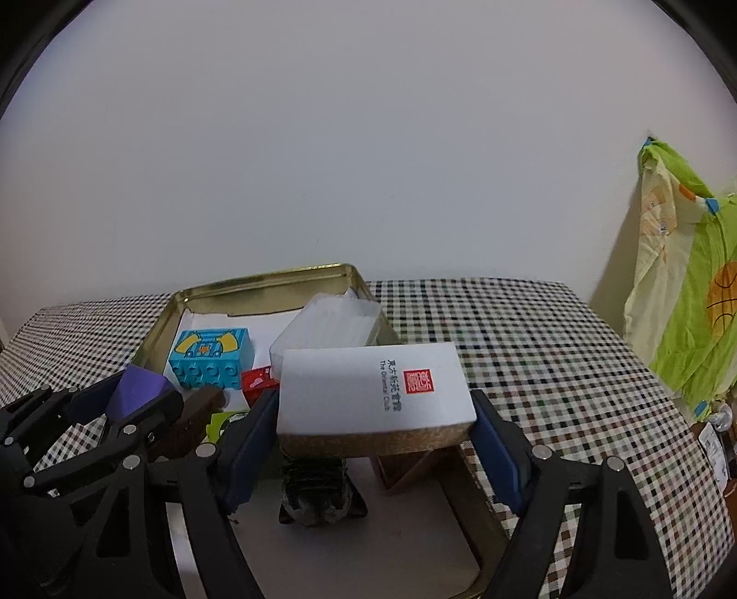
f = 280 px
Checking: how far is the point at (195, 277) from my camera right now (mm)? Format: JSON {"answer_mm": 350}
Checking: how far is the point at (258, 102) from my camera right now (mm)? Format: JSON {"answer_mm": 230}
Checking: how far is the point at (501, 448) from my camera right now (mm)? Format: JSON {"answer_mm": 74}
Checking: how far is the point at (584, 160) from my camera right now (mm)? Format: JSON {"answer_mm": 258}
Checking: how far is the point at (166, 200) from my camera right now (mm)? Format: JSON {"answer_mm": 283}
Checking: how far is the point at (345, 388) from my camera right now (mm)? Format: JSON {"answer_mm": 102}
